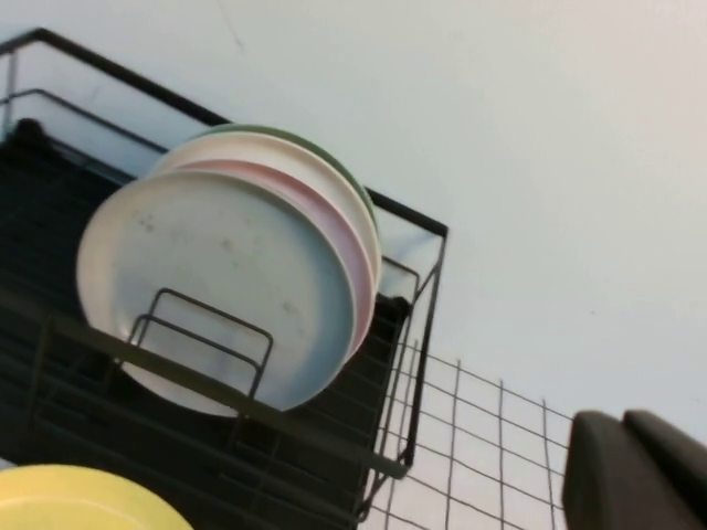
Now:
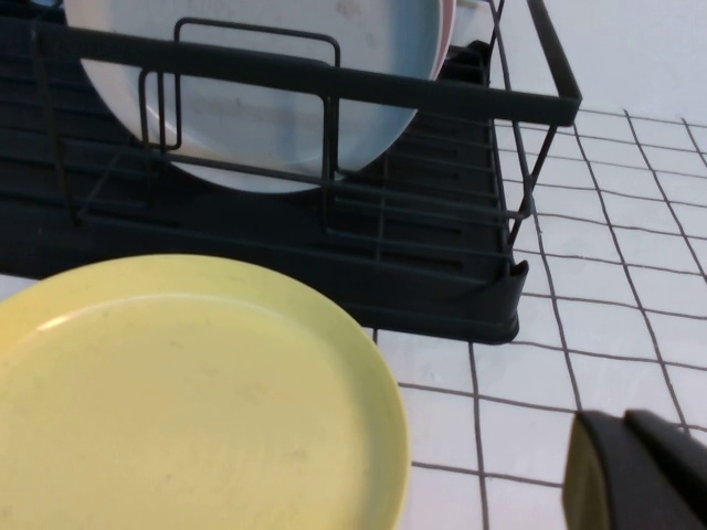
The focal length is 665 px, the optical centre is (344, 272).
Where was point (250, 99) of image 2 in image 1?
[198, 339]
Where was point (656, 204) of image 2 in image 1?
[492, 484]
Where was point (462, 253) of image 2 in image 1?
[321, 508]
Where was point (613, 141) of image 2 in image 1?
[481, 410]
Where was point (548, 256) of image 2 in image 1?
[391, 516]
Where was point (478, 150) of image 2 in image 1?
[369, 403]
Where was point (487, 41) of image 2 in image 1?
[409, 299]
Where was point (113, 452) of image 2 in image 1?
out of view
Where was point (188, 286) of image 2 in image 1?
[98, 495]
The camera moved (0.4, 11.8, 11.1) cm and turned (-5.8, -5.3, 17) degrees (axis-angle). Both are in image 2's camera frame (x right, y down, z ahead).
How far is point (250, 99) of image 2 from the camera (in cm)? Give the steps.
Match in image 1: (198, 339)
Lens distortion: small
Corrected for the turn = (198, 339) rotated by (5.8, 5.3, -17) degrees = (277, 302)
Disparity in y = 302 − 99 = 203 px
Pixels from centre = 302 − 272 = 30 px
Depth = (focal length × move down − pixels from centre × move ahead) ÷ disparity = (665 × 11.8 − 30 × 11.1) ÷ 203 = (7847 − 333) ÷ 203 = 7514 ÷ 203 = 37.0 cm
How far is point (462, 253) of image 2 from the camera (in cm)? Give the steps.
Match in image 1: (321, 508)
Lens distortion: small
Corrected for the turn = (321, 508) rotated by (5.8, 5.3, -17) degrees = (440, 424)
Disparity in y = 424 − 253 = 171 px
Pixels from centre = 424 − 272 = 152 px
Depth = (focal length × move down − pixels from centre × move ahead) ÷ disparity = (665 × 11.8 − 152 × 11.1) ÷ 171 = (7847 − 1687.2) ÷ 171 = 6159.8 ÷ 171 = 36.0 cm
